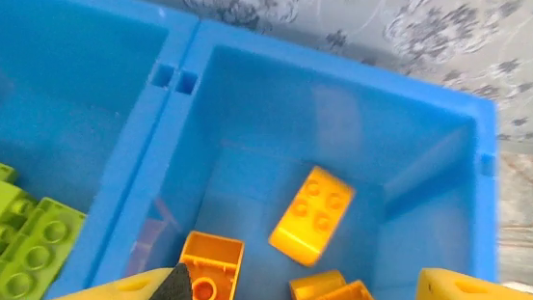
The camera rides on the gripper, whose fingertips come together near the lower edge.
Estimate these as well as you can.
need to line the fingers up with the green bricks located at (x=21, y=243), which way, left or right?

left

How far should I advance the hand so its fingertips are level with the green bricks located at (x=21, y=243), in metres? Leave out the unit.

0.10

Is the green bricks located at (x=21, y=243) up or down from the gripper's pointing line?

down

